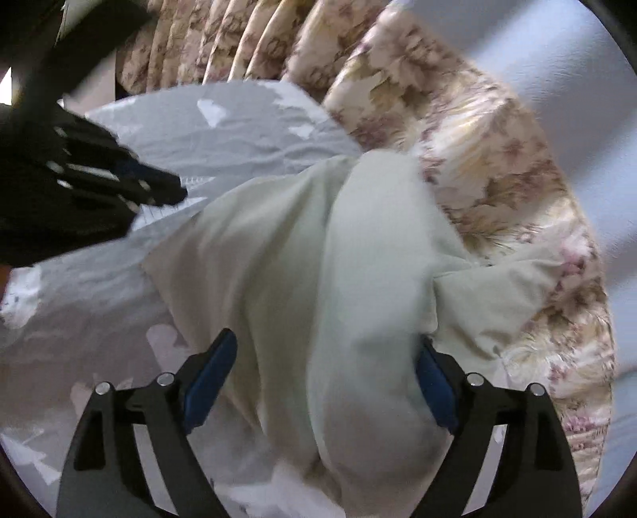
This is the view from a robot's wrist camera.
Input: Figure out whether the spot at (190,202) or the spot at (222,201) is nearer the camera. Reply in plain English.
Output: Of the spot at (222,201) and the spot at (190,202), the lower depth value goes to the spot at (222,201).
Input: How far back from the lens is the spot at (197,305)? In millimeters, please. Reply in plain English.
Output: The range from the camera to the spot at (197,305) is 149mm.
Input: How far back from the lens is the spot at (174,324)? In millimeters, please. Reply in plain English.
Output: The image puts the spot at (174,324) at a depth of 161mm.
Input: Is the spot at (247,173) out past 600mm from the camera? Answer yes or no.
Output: no
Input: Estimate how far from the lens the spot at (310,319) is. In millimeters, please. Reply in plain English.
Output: The spot at (310,319) has a depth from the camera of 160mm.
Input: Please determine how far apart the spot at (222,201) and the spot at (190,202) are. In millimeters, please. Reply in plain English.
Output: Going straight from the spot at (222,201) to the spot at (190,202) covers 56mm.
